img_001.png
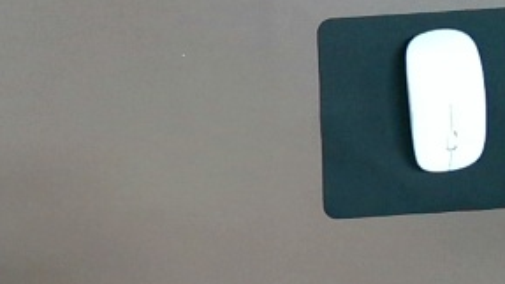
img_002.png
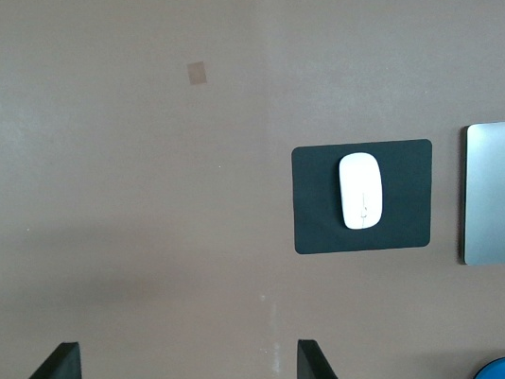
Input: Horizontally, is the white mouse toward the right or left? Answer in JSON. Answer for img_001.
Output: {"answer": "right"}
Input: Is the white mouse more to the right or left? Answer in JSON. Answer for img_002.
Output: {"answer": "right"}
